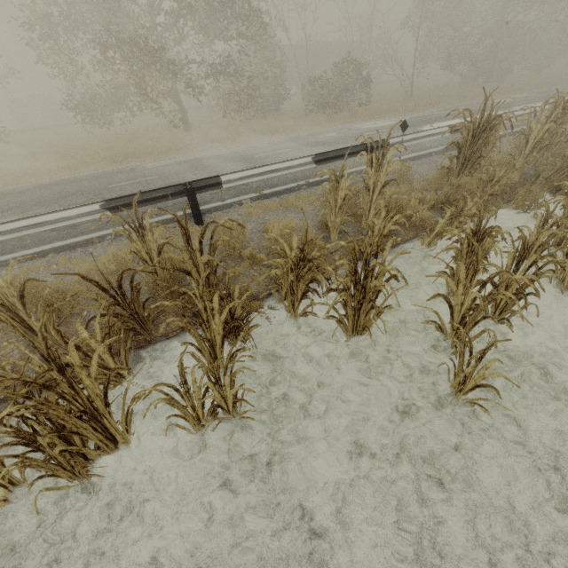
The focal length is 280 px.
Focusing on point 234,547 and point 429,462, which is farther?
point 429,462

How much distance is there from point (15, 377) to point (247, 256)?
3404mm

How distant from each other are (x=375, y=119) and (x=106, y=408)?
20.1 m

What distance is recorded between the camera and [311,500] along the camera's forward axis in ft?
8.75

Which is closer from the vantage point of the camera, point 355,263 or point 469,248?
point 355,263

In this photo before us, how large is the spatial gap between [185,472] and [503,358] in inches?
163

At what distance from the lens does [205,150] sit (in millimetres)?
13586

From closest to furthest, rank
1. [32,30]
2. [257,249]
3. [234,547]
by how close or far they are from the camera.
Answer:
[234,547] < [257,249] < [32,30]

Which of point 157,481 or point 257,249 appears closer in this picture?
point 157,481

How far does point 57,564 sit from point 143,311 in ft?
7.72

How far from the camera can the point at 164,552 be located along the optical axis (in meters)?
2.44

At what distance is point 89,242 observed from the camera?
6223 millimetres

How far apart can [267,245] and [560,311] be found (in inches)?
192

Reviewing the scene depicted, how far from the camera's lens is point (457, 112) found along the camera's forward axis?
15133 millimetres

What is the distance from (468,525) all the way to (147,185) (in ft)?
32.8

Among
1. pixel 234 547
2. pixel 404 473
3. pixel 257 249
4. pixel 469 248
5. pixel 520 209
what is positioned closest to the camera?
pixel 234 547

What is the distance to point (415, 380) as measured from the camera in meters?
3.60

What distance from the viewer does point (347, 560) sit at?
2.32 metres

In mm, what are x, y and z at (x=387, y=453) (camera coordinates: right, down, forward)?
(1071, 1760, 2941)

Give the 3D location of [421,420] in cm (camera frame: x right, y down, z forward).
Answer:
(154, 153, 319)

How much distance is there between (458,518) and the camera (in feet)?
8.16

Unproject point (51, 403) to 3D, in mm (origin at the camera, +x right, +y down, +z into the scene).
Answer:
(-1926, 991, 2357)

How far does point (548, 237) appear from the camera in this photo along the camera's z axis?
451 centimetres
